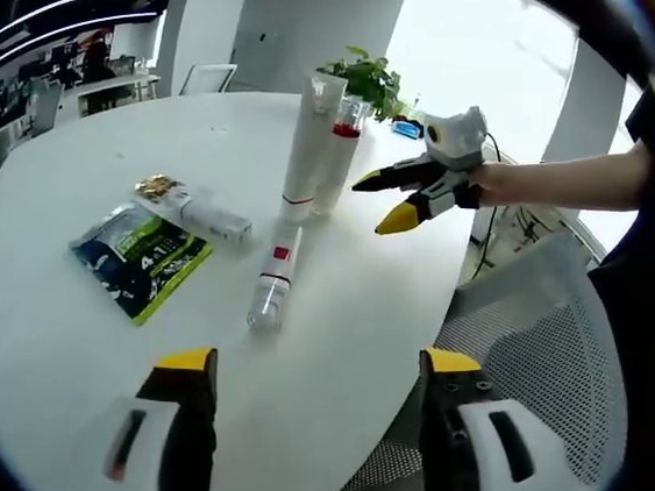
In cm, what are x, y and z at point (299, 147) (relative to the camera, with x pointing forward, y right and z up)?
(25.0, -3.0, 10.6)

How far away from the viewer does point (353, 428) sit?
152mm

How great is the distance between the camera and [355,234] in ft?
1.12

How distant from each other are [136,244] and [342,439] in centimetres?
27.5

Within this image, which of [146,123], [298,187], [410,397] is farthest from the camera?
[146,123]

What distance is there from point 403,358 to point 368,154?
57.5 cm

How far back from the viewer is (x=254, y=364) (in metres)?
0.17

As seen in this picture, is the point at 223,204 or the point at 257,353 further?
the point at 223,204

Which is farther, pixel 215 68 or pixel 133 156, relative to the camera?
pixel 215 68

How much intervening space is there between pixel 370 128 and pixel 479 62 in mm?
1737

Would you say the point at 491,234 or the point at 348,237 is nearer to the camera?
the point at 348,237

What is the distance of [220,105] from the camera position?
72.7 cm

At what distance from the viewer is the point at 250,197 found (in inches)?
13.35

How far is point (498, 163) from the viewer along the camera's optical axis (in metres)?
0.25

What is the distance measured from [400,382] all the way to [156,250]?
278 millimetres

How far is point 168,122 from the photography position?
0.51m

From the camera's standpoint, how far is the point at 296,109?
0.90 metres

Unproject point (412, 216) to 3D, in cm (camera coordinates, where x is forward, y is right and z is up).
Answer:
(25.1, 9.1, 3.0)

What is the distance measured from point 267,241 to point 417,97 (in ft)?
5.66

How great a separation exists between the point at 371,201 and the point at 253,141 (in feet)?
1.00

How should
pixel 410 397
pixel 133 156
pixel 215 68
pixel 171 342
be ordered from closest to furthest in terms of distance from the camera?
pixel 171 342 → pixel 410 397 → pixel 133 156 → pixel 215 68

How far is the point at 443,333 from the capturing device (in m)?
0.28

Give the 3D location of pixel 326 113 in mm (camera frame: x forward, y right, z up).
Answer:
(236, 0, 141)
